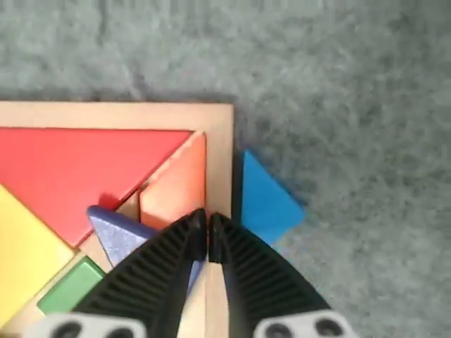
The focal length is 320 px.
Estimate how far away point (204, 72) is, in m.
0.120
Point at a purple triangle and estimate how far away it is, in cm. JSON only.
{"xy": [116, 236], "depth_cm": 11.9}
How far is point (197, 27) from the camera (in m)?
0.117
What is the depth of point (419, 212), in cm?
12.4
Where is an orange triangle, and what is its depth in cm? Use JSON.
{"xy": [180, 186], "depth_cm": 12.0}
